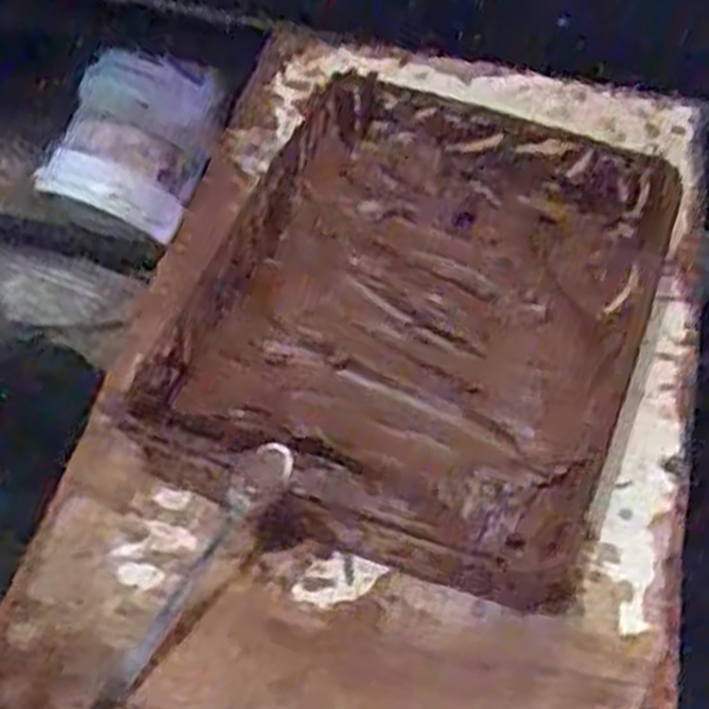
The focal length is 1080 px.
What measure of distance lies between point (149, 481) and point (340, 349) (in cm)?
14.8

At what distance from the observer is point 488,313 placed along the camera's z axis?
0.726m

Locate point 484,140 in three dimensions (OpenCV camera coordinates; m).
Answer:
(0.095, -0.157, 0.789)

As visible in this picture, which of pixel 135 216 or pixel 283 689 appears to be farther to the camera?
pixel 135 216

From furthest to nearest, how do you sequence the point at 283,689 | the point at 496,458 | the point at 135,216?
the point at 135,216 > the point at 496,458 > the point at 283,689

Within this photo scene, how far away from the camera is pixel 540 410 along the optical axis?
2.268 ft

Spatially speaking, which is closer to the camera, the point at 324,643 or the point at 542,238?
the point at 324,643

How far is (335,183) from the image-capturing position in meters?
0.824

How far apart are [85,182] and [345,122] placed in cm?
80.3

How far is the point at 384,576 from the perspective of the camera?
2.123ft

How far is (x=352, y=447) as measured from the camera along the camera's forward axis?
0.680m

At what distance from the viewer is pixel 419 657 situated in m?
0.622

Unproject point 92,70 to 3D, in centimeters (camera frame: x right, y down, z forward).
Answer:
(-36.2, -39.3, 151.8)

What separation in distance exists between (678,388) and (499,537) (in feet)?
0.600

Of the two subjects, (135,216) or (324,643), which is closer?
(324,643)

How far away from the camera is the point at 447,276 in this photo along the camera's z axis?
2.453 ft

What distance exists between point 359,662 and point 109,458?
208 mm

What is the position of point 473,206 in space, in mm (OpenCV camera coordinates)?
(87, -108, 784)

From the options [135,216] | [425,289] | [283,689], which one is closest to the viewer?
[283,689]

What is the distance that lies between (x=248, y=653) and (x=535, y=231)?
370mm

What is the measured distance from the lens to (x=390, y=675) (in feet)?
2.017

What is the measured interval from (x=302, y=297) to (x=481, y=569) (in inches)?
9.32

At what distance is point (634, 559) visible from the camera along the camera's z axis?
0.655 meters
